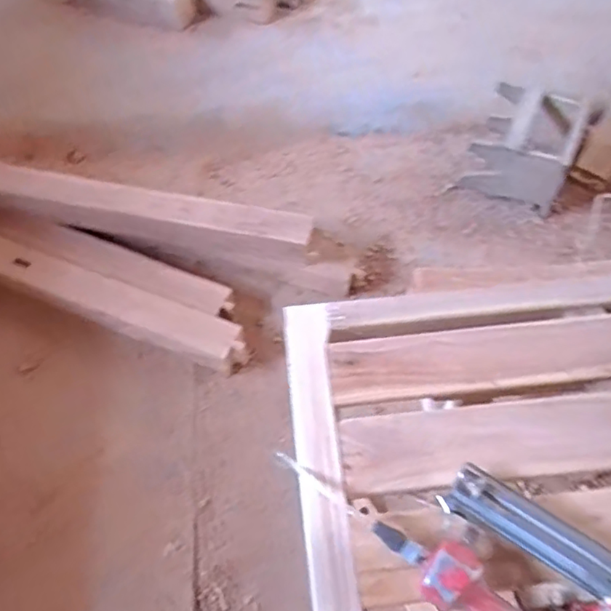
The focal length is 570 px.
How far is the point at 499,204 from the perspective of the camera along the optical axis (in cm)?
177.4

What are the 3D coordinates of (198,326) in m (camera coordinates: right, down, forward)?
(-0.279, 0.056, 1.489)

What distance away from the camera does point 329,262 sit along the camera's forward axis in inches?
61.90

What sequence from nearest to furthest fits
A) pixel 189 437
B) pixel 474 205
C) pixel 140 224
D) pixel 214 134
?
pixel 189 437 → pixel 140 224 → pixel 474 205 → pixel 214 134

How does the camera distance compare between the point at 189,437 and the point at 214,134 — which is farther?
the point at 214,134

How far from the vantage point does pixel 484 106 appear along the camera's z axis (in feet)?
6.341

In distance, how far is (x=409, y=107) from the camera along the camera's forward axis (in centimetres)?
199.6

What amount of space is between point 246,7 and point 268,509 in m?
1.926

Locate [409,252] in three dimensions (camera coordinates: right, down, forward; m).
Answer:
(0.314, -0.158, 1.712)

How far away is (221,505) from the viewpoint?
134.2 centimetres

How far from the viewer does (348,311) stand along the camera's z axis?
3.023ft

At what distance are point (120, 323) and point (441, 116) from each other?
1.270 m

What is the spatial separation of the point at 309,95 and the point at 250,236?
30.10 inches

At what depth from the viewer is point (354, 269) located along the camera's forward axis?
1.597 meters

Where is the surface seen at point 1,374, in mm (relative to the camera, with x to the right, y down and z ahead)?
(-815, 186, 1525)

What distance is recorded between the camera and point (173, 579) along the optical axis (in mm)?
1228

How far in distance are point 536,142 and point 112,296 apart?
4.548ft

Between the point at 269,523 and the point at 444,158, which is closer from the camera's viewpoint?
the point at 269,523

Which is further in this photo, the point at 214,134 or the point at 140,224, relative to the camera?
the point at 214,134

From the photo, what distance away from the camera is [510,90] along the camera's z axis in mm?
1926

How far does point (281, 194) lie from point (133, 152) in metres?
0.557

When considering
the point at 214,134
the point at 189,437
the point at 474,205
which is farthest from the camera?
the point at 214,134

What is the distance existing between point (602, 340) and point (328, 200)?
109.8 centimetres
